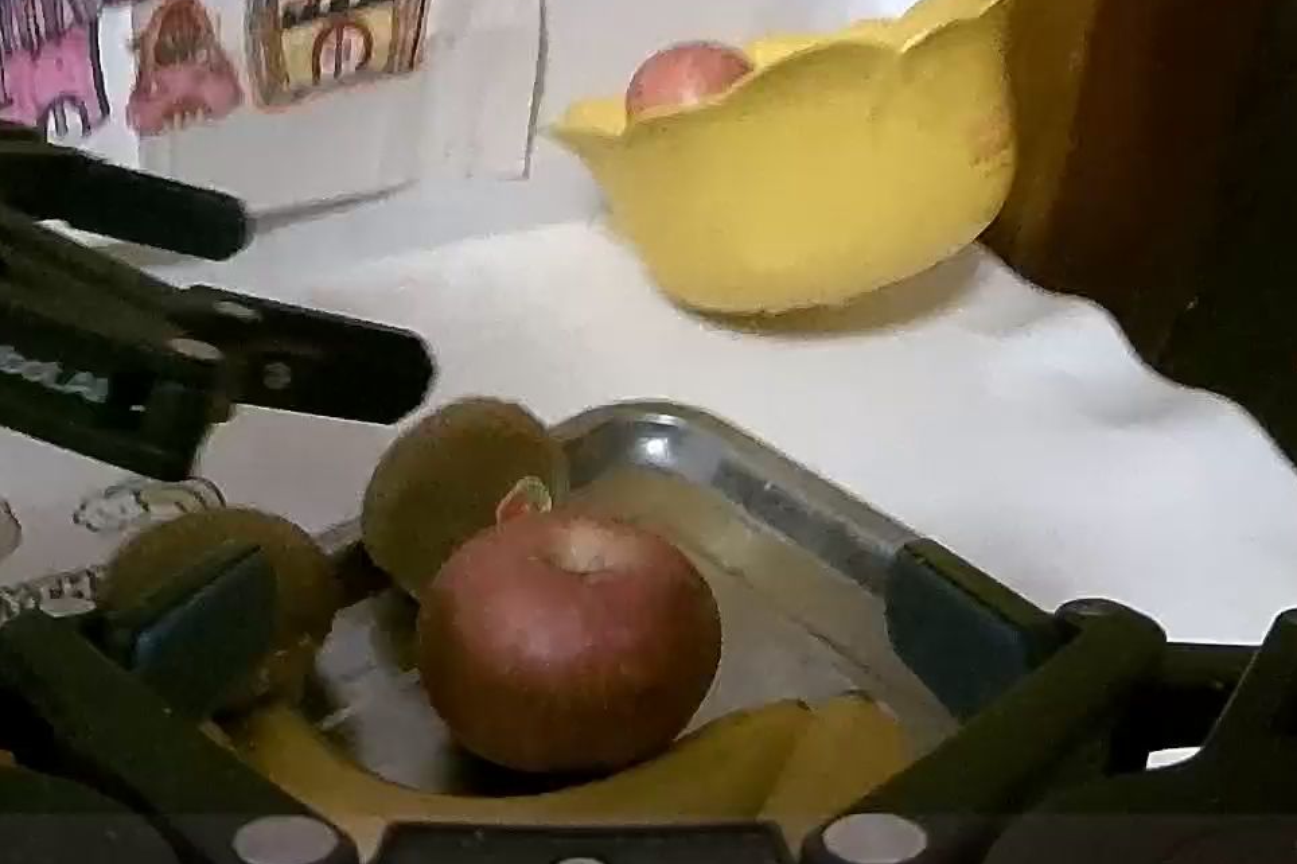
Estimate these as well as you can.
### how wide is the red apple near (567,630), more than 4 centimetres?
Yep.

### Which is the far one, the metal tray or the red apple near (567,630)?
The metal tray.

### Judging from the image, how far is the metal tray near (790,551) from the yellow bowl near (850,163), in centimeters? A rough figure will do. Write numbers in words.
Thirteen centimetres.

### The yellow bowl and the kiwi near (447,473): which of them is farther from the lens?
The yellow bowl.

